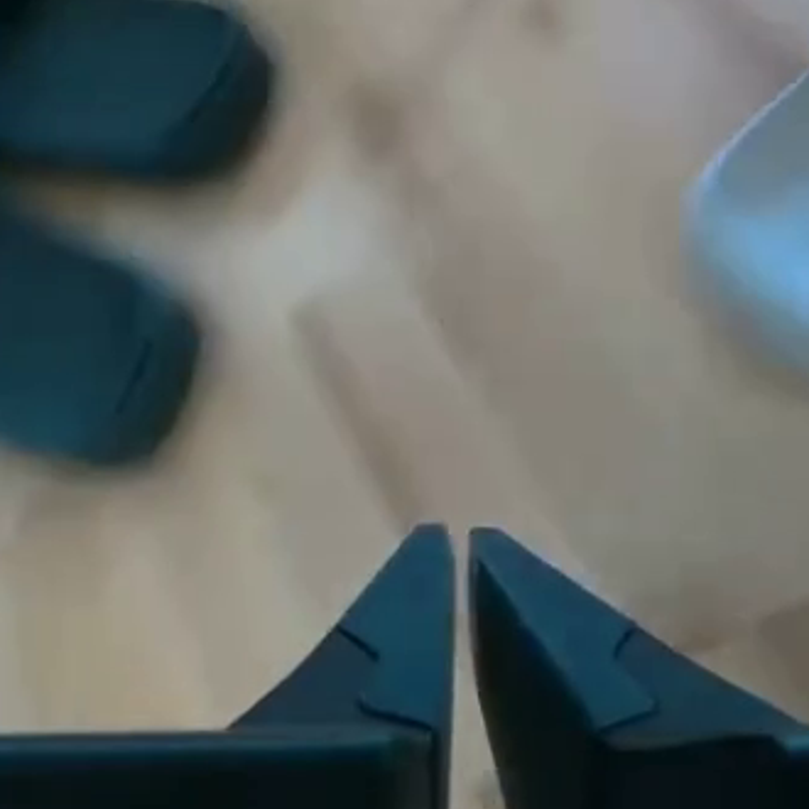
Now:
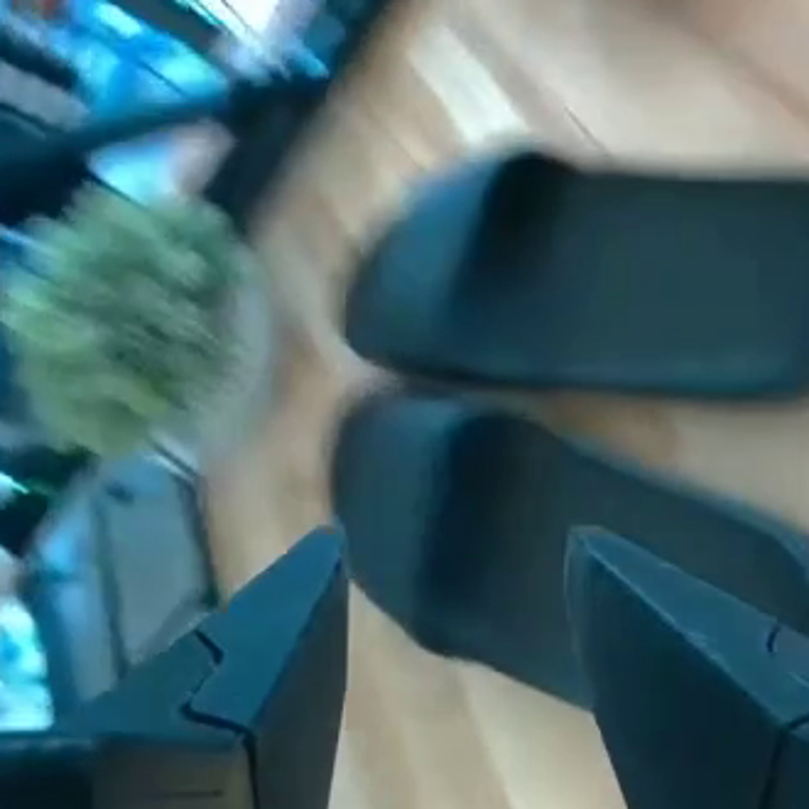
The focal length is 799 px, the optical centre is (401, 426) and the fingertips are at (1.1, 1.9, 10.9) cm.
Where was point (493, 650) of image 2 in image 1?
out of view
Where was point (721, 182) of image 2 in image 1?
out of view
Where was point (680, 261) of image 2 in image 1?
[114, 54]
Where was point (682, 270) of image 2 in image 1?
[114, 61]
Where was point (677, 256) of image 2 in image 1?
[113, 50]
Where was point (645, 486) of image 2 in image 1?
[50, 243]
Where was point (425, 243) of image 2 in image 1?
out of view
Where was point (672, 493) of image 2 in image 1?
[74, 242]
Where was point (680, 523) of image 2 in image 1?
[74, 267]
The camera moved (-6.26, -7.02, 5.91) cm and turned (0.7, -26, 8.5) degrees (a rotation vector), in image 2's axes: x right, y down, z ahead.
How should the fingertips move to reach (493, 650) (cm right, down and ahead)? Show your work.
Same point in image 1: out of view, so can't triangulate
Depth ≈ 27.3 cm
Right of the camera = (x - centre x) · depth / focal length = (493 - 401) · 27.3 / 799 = 3.1 cm
Down from the camera = (y - centre y) · depth / focal length = (650 - 426) · 27.3 / 799 = 7.7 cm
From the fingertips = (right, down, depth) - fingertips = (3.1, 7.7, 27.3) - (1.1, 1.9, 10.9) = (2.0, 5.8, 16.4) cm
Would the fingertips close on that exact spot? no
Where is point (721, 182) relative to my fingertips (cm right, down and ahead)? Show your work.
Same point in image 1: out of view, so can't triangulate
Depth ≈ 25.5 cm
Right of the camera = (x - centre x) · depth / focal length = (721 - 401) · 25.5 / 799 = 10.2 cm
Down from the camera = (y - centre y) · depth / focal length = (182 - 426) · 25.5 / 799 = -7.8 cm
From the fingertips = (right, down, depth) - fingertips = (10.2, -7.8, 25.5) - (1.1, 1.9, 10.9) = (9.1, -9.7, 14.6) cm
Would the fingertips close on that exact spot? no
